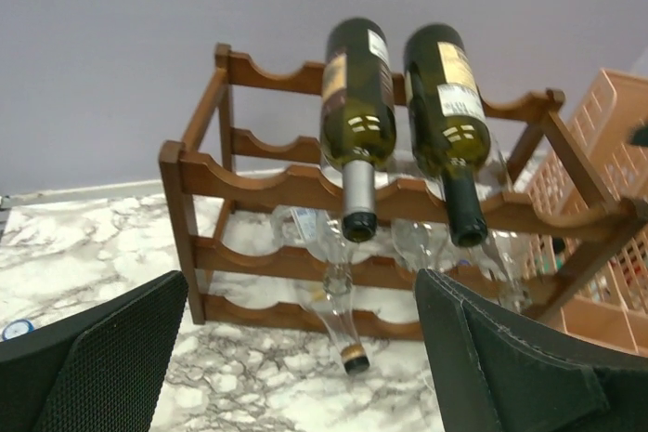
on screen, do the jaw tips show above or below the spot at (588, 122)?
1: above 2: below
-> 2
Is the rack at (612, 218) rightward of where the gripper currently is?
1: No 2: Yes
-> 2
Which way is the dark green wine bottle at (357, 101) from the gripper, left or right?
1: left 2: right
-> 2
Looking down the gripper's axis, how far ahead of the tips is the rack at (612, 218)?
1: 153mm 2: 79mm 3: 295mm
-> 1
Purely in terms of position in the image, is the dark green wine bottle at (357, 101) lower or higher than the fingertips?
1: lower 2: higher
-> 2
